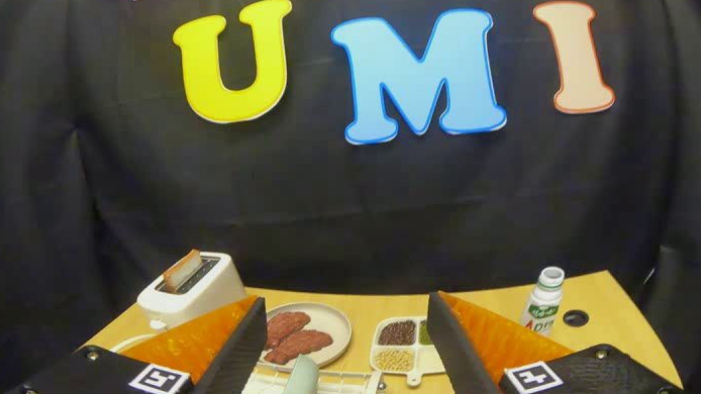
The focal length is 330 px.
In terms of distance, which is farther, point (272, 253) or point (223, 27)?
point (272, 253)

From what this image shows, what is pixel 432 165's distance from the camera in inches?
26.76

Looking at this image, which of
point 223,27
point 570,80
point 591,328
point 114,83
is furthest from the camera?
point 114,83

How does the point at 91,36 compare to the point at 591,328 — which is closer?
the point at 591,328

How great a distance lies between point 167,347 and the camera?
3.68 inches

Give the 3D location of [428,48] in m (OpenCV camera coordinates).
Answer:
(0.160, -0.341, 0.594)

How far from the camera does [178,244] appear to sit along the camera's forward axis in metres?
0.822

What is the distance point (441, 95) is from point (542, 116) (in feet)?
0.767

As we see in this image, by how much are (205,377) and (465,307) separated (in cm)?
10.7

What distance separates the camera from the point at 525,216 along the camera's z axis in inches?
27.07

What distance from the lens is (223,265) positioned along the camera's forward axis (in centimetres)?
58.8

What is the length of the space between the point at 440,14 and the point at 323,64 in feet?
0.905

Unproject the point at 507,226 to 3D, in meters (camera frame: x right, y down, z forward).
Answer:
(0.360, 0.085, 0.702)

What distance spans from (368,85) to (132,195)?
0.713m

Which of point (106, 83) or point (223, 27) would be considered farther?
point (106, 83)

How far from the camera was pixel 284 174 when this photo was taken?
721 millimetres

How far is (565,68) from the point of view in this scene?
556 millimetres

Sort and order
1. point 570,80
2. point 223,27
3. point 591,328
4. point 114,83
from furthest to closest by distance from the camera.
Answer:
point 114,83
point 223,27
point 570,80
point 591,328

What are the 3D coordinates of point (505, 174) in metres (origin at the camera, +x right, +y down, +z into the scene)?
(0.337, -0.051, 0.664)

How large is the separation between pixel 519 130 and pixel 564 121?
0.378 ft

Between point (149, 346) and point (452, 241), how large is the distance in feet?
2.339

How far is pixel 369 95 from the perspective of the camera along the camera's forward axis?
643 millimetres

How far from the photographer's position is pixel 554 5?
506 millimetres
